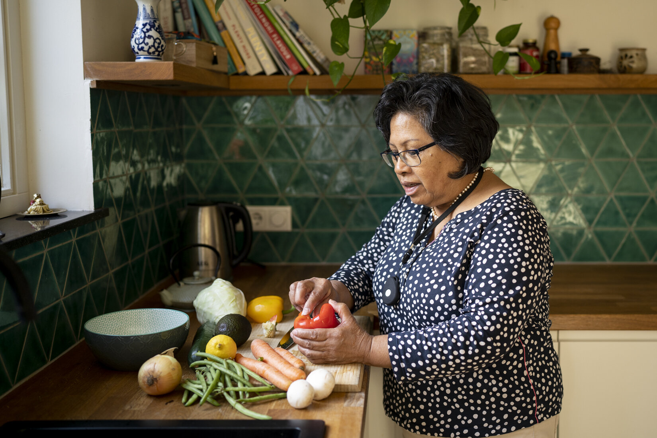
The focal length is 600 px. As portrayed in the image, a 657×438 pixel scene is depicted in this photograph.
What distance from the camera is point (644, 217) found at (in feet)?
7.41

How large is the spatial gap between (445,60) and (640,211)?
94cm

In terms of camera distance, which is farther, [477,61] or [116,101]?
[477,61]

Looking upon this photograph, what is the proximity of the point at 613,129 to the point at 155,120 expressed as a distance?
1.64 m

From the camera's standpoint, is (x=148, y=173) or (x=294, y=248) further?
(x=294, y=248)

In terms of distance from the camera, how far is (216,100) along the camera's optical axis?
7.50ft

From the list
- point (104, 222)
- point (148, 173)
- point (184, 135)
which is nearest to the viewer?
point (104, 222)

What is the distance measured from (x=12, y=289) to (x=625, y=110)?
2.12 m

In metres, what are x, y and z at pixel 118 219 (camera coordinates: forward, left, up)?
(1.73, 0.60, 0.00)

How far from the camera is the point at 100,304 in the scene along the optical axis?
1620mm

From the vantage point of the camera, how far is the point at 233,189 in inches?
91.6

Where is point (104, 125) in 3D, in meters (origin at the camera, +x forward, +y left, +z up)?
(1.63, 0.61, 0.25)

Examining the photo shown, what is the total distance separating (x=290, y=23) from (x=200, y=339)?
1165mm

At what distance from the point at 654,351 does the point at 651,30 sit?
115 centimetres

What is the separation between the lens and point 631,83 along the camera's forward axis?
201cm

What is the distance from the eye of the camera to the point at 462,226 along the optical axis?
1.34 metres

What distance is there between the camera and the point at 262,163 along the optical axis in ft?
7.57

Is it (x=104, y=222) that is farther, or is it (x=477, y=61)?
(x=477, y=61)

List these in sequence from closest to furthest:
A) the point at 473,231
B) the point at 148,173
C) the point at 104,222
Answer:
the point at 473,231, the point at 104,222, the point at 148,173

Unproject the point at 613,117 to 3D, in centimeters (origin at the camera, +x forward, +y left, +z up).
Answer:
(221, -105, 37)

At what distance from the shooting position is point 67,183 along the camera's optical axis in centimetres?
156

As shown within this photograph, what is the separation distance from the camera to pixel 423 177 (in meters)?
1.36

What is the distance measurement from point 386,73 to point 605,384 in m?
1.21
